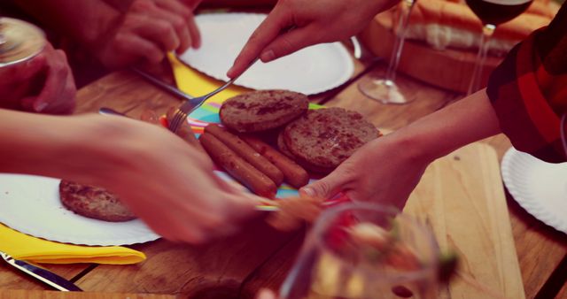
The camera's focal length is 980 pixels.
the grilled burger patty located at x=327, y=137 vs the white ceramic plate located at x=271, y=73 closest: The grilled burger patty.
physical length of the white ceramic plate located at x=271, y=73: 226 mm.
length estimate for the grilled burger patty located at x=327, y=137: 102 mm.
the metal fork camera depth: 1132 mm.
